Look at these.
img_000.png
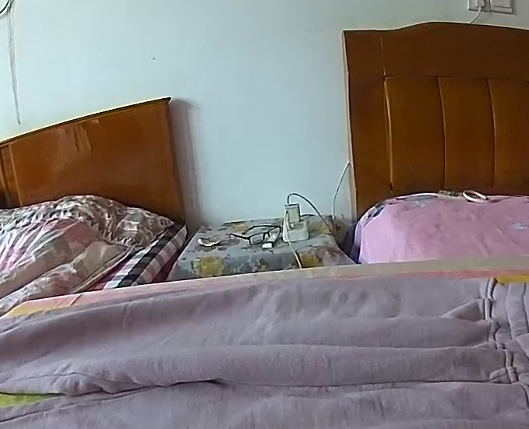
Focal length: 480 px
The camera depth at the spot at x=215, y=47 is 1.7 m.
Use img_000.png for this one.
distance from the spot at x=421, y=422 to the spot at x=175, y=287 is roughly 0.4 m
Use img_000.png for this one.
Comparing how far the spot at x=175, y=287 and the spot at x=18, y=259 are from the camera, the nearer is the spot at x=175, y=287.
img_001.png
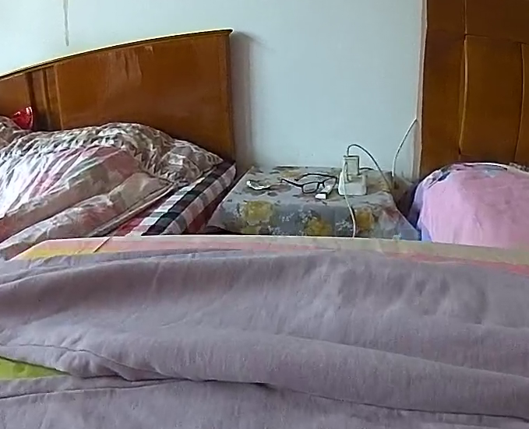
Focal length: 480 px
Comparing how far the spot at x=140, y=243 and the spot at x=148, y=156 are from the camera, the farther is the spot at x=148, y=156.
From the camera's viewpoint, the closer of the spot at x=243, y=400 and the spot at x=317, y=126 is the spot at x=243, y=400.
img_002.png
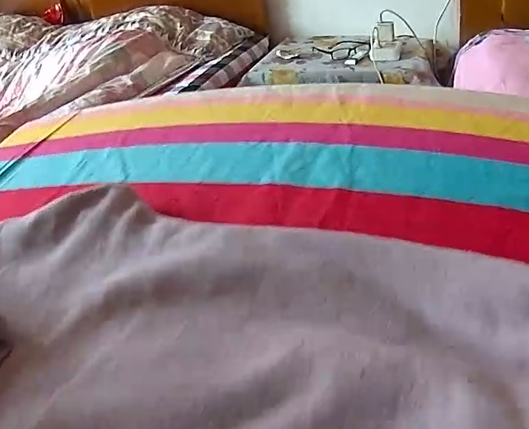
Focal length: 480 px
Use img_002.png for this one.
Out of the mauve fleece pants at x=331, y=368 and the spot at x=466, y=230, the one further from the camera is the spot at x=466, y=230.
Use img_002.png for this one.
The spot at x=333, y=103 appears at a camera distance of 0.5 m.
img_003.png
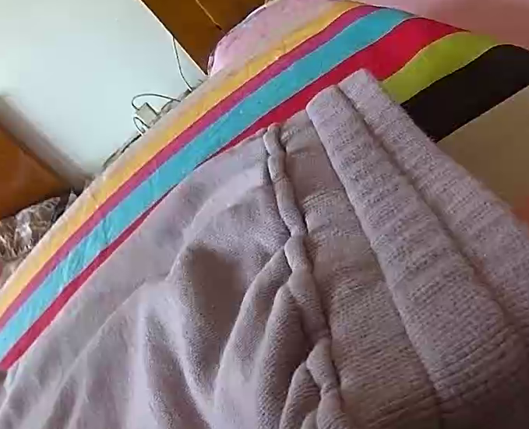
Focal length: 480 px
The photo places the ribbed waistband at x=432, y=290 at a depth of 0.1 m.
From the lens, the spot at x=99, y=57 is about 1.5 m away.
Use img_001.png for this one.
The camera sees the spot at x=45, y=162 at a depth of 1.5 m.
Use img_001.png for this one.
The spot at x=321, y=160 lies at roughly 1.7 m from the camera.
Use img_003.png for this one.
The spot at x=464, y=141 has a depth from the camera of 0.2 m.
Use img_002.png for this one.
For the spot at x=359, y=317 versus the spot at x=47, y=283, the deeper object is the spot at x=47, y=283.
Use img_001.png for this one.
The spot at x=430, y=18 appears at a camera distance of 1.4 m.
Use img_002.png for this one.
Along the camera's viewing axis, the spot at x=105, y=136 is 0.5 m out.
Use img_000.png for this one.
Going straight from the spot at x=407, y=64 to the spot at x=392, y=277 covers 1.2 m.
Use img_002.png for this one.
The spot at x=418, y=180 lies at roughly 0.3 m from the camera.
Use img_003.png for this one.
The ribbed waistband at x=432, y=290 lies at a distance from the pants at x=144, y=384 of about 0.1 m.
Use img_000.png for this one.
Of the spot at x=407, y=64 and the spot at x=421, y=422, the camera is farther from the spot at x=407, y=64.
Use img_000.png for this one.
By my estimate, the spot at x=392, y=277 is 0.6 m from the camera.
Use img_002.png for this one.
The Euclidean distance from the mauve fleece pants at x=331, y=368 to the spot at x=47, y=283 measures 0.2 m.
